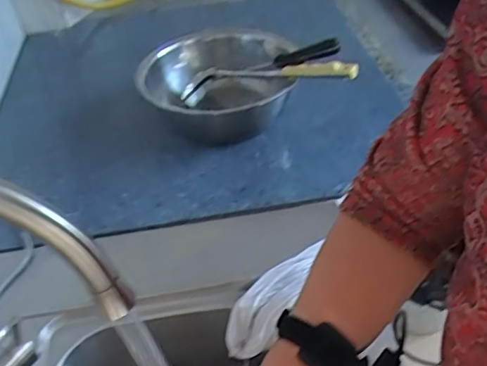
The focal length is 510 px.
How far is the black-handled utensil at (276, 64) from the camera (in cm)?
93.0
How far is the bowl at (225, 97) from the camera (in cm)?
97.8
